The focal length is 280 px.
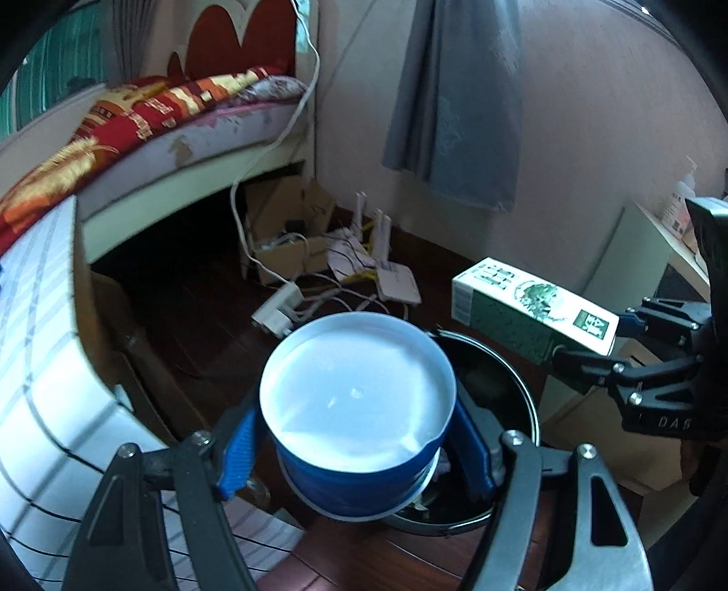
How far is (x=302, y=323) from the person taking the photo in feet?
2.130

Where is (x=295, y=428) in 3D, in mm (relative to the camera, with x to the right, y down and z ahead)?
(-19, 37, 81)

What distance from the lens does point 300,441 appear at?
0.077 m

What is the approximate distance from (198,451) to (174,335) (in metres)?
0.697

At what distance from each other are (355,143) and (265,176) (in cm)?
30.9

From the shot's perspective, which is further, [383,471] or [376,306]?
[376,306]

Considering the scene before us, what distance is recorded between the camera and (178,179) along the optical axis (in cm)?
51.5

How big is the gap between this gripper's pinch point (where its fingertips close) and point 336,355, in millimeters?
33

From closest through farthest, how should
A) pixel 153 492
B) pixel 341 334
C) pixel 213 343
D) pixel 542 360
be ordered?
pixel 153 492
pixel 341 334
pixel 542 360
pixel 213 343

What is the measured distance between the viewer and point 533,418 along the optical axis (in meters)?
0.255

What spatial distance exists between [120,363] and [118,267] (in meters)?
0.499

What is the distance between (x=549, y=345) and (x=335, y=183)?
0.899 m

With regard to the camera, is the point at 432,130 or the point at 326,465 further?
the point at 432,130

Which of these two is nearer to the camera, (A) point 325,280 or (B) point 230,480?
(B) point 230,480

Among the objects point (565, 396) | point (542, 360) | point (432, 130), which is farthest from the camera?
point (432, 130)

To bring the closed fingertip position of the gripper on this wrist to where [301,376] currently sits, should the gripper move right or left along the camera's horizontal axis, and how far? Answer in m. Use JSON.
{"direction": "left", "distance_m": 0.019}

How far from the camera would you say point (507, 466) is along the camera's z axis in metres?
0.062

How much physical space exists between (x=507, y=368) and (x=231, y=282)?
737mm

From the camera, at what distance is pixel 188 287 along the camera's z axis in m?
0.741

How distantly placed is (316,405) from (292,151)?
2.925 ft

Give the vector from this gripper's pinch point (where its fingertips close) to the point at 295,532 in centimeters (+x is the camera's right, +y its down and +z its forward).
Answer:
(-7.2, 22.6, 11.3)

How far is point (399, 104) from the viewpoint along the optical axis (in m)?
0.450

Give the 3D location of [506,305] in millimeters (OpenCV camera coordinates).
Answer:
(95, -3, 160)

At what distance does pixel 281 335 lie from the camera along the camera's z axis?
59.9 centimetres

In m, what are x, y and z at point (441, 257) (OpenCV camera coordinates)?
(0.253, -0.159, 0.800)

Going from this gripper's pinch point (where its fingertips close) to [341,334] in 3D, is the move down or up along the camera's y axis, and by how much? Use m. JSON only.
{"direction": "up", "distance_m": 0.025}

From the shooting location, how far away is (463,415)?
86 millimetres
